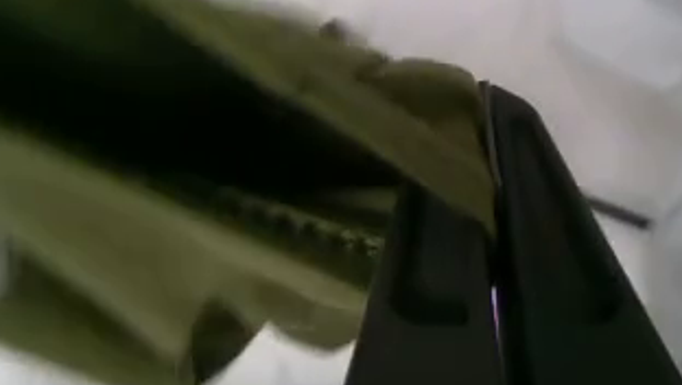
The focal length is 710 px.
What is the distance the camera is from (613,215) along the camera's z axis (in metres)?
1.001

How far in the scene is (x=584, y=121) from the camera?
1.049 m

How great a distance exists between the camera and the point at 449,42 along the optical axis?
3.690 ft

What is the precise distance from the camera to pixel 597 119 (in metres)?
1.047

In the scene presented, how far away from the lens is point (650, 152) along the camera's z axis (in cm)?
101.9

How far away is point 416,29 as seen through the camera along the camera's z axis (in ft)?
3.743

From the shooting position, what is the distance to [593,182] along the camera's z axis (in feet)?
3.351

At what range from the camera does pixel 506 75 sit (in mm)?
1091

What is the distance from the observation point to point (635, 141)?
102.9 centimetres
